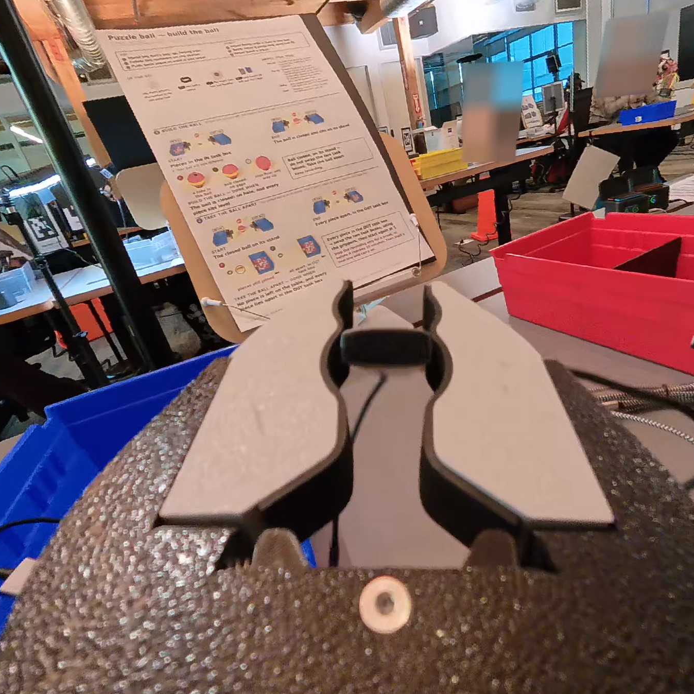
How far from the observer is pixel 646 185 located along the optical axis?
0.819 m

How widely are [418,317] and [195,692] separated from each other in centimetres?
64.7

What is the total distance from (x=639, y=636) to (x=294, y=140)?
0.609m

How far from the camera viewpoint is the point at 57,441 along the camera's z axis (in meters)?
0.431

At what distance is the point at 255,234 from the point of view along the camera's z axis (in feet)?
1.703

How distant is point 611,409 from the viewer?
1.220ft

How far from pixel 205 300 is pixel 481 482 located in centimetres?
47.1

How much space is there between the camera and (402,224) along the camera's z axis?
57.4 centimetres

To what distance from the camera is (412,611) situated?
5.1 cm

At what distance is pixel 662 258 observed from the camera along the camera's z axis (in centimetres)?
49.5

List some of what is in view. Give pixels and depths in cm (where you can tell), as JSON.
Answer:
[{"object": "braided cable", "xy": [688, 394]}, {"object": "small black hub", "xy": [385, 348], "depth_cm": 10.3}, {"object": "instruction sheet", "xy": [269, 169], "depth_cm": 53.9}, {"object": "blue bin", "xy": [1, 549], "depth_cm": 32.6}]

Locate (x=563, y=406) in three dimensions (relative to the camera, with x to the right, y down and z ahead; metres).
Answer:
(0.043, 0.011, 0.078)

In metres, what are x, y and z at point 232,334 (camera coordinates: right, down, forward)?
(-0.128, -0.018, 0.494)

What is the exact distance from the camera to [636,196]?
0.770 m
